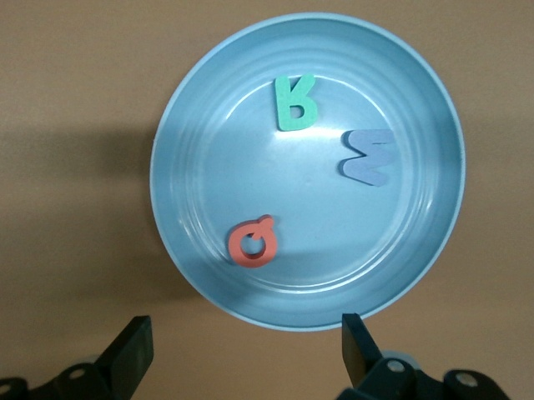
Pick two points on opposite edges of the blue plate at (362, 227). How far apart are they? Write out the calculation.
Real size ≈ 19.4 cm
Edge pixels: (150, 172), (464, 172)
Size in the image = 464 − 150 = 314 px
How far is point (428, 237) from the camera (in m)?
0.22
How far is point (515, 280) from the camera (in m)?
0.25
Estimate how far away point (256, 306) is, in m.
0.22
